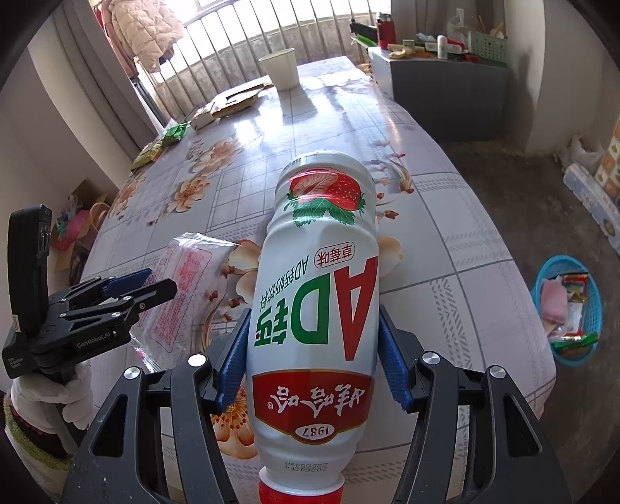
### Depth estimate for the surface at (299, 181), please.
11.8 centimeters

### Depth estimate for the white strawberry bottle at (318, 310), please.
8.6 centimeters

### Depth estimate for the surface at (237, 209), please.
22.6 centimeters

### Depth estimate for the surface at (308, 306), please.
8.7 centimeters

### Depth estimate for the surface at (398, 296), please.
14.0 centimeters

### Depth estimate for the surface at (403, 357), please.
7.6 centimeters

